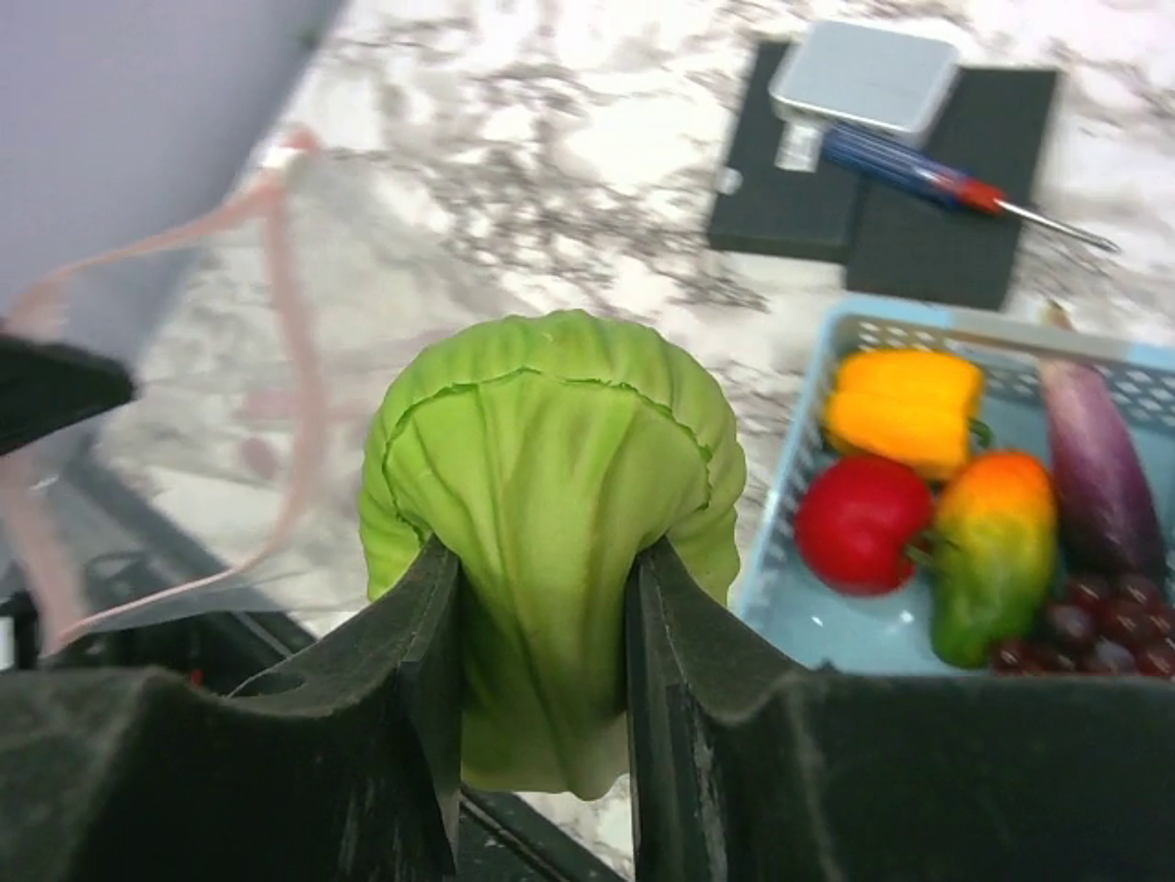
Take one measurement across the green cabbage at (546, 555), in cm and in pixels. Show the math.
Real size ≈ 8.8 cm
Endpoints: (527, 790), (567, 312)
Apparent size = √((567 − 527)² + (790 − 312)²) = 480 px
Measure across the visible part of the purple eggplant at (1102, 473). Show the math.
Real size ≈ 10.6 cm
Endpoints: (1086, 367), (1117, 572)
Apparent size = √((1117 − 1086)² + (572 − 367)²) = 207 px
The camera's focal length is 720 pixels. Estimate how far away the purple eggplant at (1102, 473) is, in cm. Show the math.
Distance = focal length × real size ÷ apparent size = 720 × 10.6 ÷ 207 = 36.9 cm
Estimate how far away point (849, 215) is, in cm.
47.8
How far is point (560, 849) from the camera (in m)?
0.472
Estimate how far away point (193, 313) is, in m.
0.705
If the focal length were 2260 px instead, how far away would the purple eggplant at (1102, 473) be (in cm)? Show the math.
Distance = focal length × real size ÷ apparent size = 2260 × 10.6 ÷ 207 = 115.7 cm
